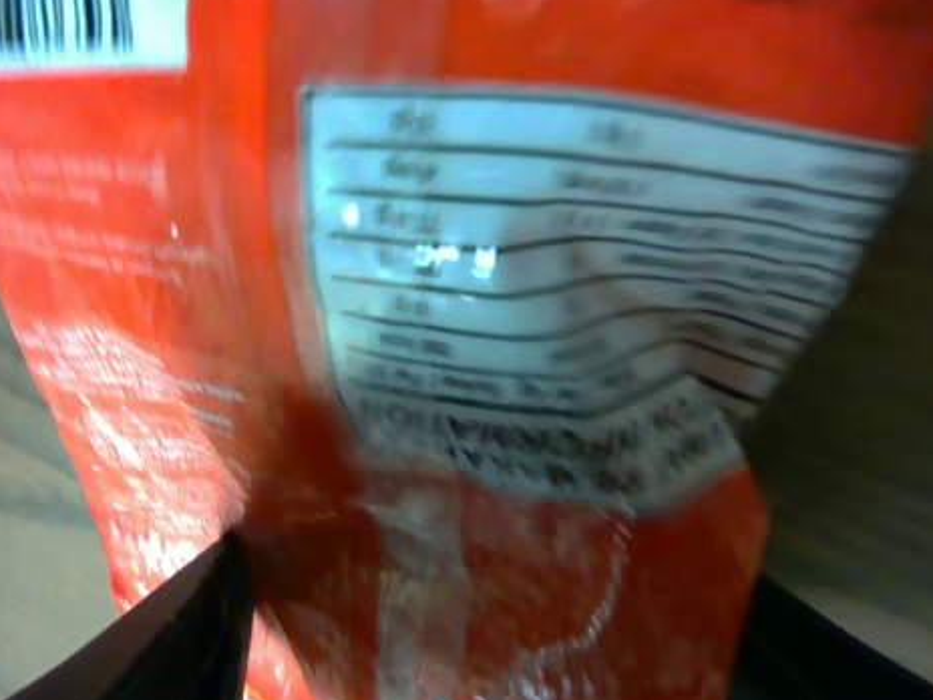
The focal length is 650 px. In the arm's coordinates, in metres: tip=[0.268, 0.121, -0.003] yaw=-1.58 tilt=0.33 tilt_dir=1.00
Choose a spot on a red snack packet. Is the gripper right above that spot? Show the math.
Red snack packet: at (425, 238)
Spot straight below the gripper: (437, 586)
Offset right in the picture ~ 0.002 m
Offset up in the picture ~ 0.051 m
Picture right, in the arm's axes = (cos(yaw), sin(yaw)) = (cos(-1.58), sin(-1.58)) = (-0.009, -1.000)
Picture up, in the arm's axes = (-sin(yaw), cos(yaw)) = (1.000, -0.009)
Move = offset right * picture right + offset up * picture up = 0.002 * (-0.009, -1.000) + 0.051 * (1.000, -0.009) = (0.051, -0.002) m
Goal = tip + move = (0.268, 0.121) + (0.051, -0.002) = (0.319, 0.119) m
Length of the move = sqrt(0.051**2 + (-0.002)**2) = 0.051 m
Lined up (within 0.02 m)? 0.051 >= 0.02, so no
